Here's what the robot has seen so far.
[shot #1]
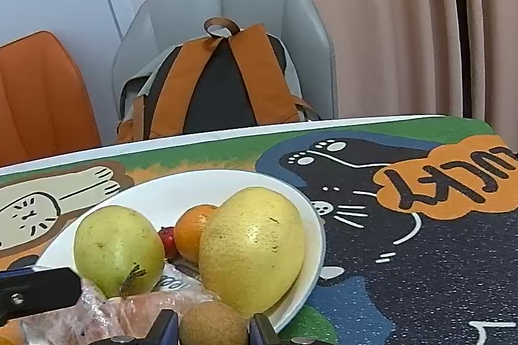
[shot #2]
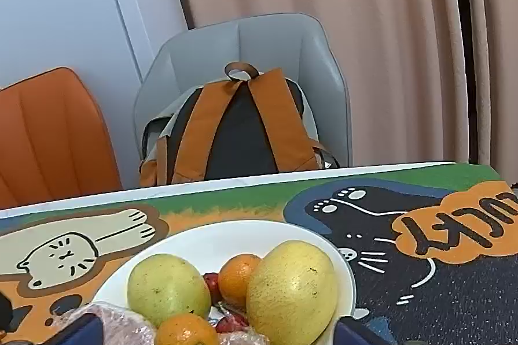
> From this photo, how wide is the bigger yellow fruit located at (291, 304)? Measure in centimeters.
Edge to edge, the bigger yellow fruit located at (291, 304) spans 6.9cm.
